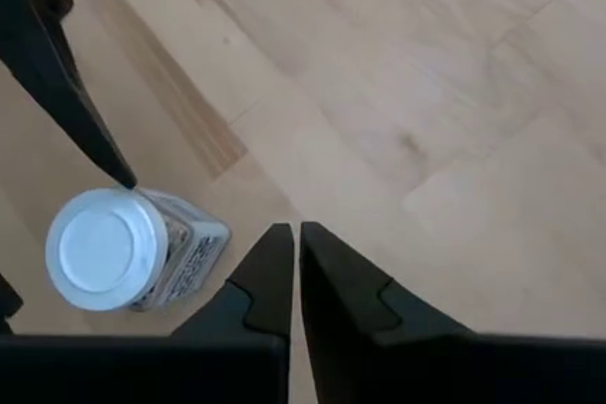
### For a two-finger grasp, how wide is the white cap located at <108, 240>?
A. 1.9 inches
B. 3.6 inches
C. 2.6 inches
A

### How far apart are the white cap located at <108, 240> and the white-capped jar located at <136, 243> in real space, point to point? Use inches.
0.5 inches

